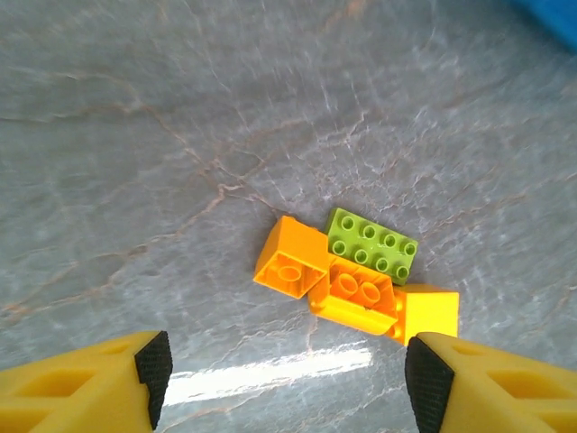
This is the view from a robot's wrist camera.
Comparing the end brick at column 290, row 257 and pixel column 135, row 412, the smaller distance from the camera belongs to pixel column 135, row 412.
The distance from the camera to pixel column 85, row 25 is one hundred eighty-nine millimetres.
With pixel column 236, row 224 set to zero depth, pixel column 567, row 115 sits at seventy-six millimetres.
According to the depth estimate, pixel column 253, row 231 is two hundred fifteen millimetres from the camera.
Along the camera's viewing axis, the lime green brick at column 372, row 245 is two hundred twenty-six millimetres out.
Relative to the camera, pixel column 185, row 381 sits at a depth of two hundred four millimetres.
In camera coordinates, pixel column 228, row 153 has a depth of two hundred eleven millimetres.
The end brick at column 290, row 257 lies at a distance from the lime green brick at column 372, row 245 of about sixty-five millimetres.
